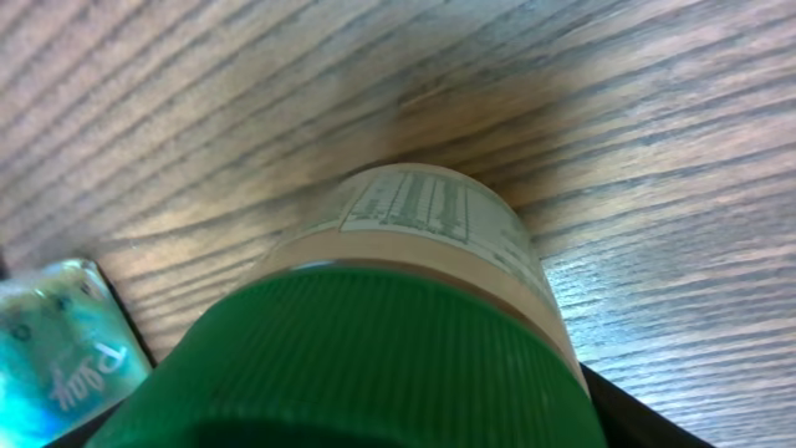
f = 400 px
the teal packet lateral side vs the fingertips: Left.
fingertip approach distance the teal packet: 2.1 centimeters.
